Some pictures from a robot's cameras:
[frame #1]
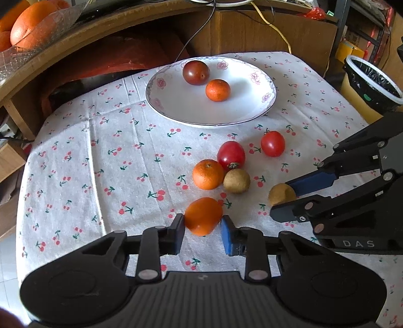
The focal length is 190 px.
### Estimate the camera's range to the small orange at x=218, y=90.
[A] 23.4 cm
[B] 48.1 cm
A

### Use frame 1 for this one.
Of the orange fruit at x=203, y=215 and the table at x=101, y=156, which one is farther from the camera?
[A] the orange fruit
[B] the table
B

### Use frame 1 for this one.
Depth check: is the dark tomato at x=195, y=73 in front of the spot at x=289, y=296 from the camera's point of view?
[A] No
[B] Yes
A

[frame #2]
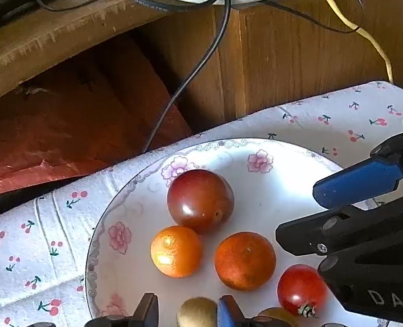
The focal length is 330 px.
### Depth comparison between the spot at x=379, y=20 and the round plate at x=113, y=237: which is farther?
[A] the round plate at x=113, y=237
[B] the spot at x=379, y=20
B

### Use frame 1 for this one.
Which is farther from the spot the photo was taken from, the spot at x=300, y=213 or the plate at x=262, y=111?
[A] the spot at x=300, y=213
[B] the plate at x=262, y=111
B

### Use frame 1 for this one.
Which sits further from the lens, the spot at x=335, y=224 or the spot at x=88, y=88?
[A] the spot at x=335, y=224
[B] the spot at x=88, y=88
B

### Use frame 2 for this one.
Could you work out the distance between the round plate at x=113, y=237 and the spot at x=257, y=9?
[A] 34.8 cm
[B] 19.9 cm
B

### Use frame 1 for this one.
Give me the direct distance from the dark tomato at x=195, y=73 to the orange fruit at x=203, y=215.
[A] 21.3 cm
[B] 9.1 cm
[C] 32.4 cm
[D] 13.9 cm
A

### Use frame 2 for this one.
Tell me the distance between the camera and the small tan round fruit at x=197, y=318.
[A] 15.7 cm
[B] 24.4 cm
A

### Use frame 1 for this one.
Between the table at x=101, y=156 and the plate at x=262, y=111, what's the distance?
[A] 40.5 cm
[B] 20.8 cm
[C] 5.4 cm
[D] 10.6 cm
B

